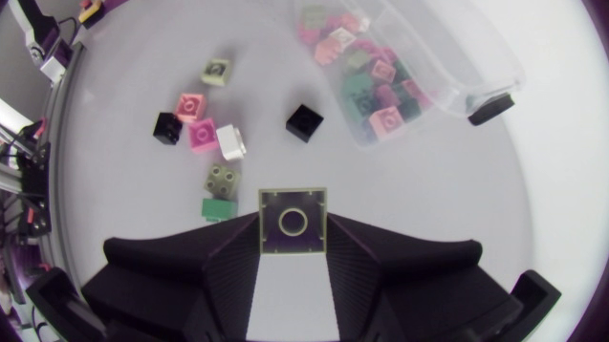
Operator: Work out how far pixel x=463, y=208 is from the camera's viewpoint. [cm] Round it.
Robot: That's 27 cm.
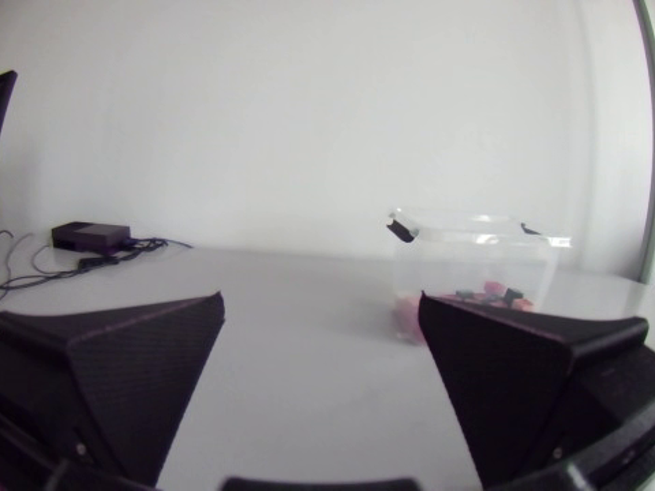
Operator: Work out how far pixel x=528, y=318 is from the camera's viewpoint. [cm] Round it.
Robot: That's 6 cm.
